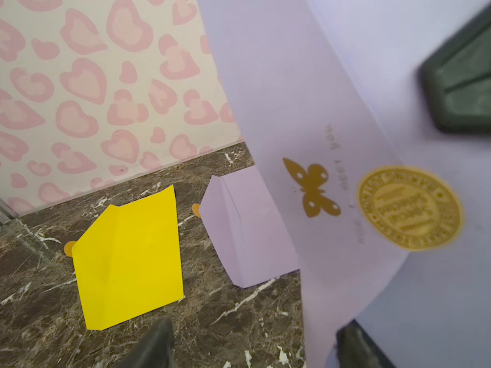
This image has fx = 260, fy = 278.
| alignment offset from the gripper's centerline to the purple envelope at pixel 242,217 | 2 centimetres to the left, then 15 centimetres down |
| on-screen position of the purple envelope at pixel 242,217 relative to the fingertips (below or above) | above |
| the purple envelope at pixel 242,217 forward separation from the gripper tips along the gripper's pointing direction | 29 centimetres |
